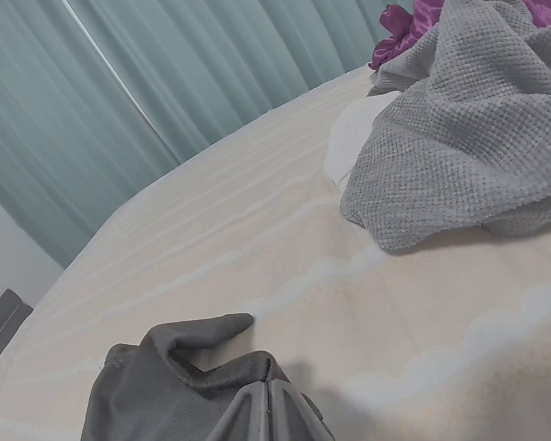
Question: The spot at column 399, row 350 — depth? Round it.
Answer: 0.10 metres.

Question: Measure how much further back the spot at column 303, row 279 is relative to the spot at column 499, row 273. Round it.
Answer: 0.06 metres.

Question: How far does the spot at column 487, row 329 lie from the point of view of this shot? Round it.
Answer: 0.08 metres.

